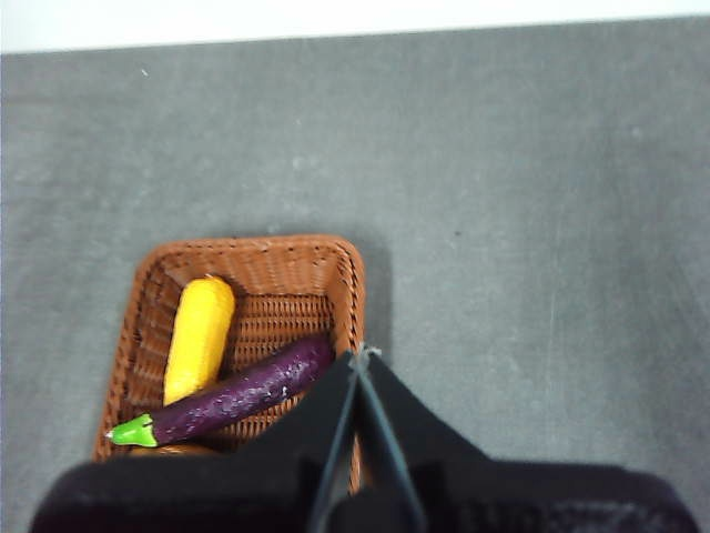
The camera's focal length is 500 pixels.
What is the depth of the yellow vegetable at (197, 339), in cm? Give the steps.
Actual span ≈ 10.1 cm
Edge pixels: (184, 396), (213, 277)
Apparent span = √((213 - 184)² + (396 - 277)²) = 122 px
Distance from the camera = focal length × actual span / apparent span = 500 × 10.1 / 122 = 41.4 cm
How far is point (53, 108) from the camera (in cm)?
59.5
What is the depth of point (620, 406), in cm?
40.5
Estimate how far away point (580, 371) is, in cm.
42.0
